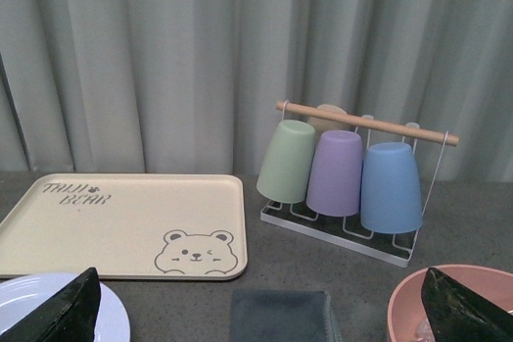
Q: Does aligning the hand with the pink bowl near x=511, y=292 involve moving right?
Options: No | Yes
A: Yes
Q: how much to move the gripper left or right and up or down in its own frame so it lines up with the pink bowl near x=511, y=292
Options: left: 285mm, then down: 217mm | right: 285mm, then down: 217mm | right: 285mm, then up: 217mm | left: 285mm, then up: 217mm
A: right: 285mm, then down: 217mm
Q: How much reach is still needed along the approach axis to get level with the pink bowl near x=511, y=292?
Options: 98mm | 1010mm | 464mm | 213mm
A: 213mm
